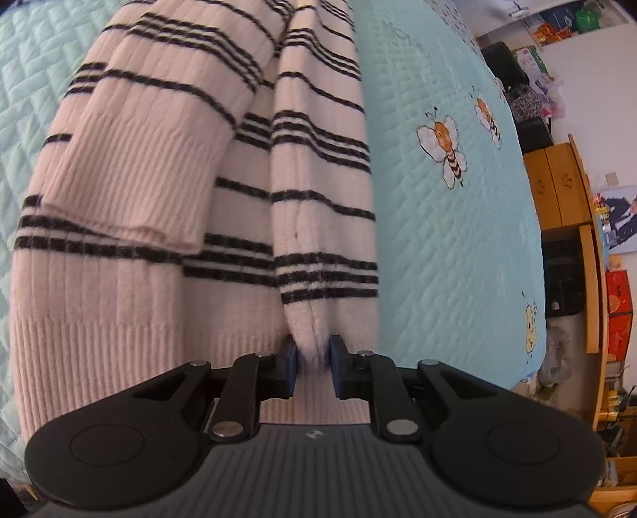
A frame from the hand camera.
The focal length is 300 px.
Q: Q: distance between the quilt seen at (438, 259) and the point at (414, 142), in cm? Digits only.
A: 12.4
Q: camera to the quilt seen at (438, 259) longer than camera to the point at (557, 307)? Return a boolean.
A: false
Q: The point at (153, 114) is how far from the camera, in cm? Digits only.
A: 10.8
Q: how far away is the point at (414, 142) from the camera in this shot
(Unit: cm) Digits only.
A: 27.7
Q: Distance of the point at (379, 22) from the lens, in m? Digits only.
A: 0.298
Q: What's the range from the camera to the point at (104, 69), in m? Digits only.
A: 0.093
